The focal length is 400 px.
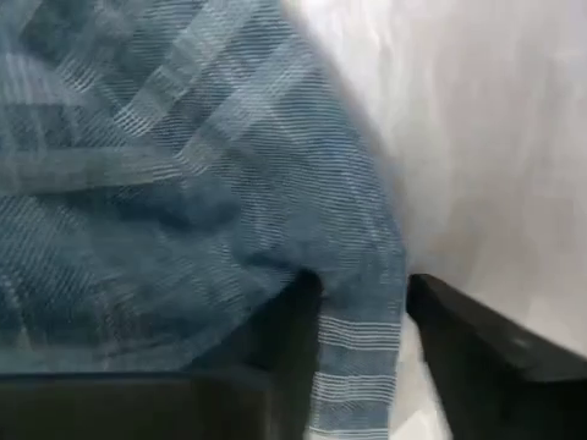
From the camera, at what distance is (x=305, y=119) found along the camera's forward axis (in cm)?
10.0

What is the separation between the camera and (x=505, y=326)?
6.9 cm

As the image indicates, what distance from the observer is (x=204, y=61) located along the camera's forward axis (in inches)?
3.89

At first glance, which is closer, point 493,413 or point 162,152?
point 493,413

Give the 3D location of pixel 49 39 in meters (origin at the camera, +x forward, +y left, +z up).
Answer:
(0.100, 0.058, 0.043)

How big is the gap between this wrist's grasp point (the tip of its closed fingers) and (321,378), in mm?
32

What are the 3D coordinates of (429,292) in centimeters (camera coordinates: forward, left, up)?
(9.1, -3.2, -1.7)

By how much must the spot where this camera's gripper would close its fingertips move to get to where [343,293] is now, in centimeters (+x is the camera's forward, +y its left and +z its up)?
(0.3, 0.7, -0.1)

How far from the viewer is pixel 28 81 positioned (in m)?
0.103

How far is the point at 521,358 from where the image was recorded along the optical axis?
0.057 metres

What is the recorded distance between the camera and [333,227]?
10.5cm

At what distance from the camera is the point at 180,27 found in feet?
0.312

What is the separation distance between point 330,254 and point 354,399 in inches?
1.88

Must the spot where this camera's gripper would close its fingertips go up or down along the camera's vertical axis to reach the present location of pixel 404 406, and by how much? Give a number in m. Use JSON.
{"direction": "down", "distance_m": 0.039}

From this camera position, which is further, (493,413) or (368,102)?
(368,102)

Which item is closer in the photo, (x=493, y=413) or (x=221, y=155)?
(x=493, y=413)

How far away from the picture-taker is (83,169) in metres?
0.107

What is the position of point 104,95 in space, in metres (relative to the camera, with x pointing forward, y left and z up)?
(0.105, 0.047, 0.031)

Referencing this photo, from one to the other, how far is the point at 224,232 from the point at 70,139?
1.77 inches

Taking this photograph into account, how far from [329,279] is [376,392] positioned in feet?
0.134

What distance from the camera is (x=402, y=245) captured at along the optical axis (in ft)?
0.346

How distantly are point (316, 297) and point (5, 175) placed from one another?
0.271 feet

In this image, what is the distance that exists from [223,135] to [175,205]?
0.077 ft

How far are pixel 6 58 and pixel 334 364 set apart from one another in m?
0.116
